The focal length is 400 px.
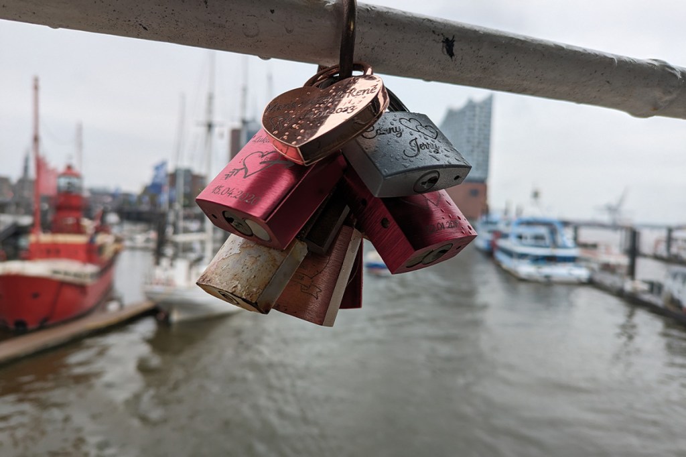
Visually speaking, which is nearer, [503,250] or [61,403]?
[61,403]

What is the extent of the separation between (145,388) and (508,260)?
17.2 meters

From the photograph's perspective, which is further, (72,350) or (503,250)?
(503,250)

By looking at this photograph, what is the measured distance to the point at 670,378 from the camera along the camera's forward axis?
26.9ft

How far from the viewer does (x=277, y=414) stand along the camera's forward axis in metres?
6.76

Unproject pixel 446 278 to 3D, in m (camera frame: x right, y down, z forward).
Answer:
(4.81, 2.32, 18.52)

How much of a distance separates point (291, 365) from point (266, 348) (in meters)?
1.18

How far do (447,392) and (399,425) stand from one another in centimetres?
161

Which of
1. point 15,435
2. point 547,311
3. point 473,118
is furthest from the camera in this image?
point 547,311

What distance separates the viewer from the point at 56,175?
11.9m

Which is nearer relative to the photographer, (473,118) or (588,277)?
(473,118)

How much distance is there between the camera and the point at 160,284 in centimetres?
1045

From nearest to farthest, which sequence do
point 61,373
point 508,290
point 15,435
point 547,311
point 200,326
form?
1. point 15,435
2. point 61,373
3. point 200,326
4. point 547,311
5. point 508,290

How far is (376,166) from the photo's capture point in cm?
36

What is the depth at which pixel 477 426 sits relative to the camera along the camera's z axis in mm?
6613

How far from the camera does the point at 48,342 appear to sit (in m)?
8.54

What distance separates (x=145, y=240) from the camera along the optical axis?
29.9m

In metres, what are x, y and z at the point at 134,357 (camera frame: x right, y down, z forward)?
(-4.55, 2.81, 8.70)

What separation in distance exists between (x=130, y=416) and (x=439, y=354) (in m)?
6.54

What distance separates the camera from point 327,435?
243 inches

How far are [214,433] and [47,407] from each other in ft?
10.1

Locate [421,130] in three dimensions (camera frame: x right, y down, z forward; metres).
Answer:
(0.08, -0.10, 0.41)

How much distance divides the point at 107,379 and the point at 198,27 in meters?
9.27
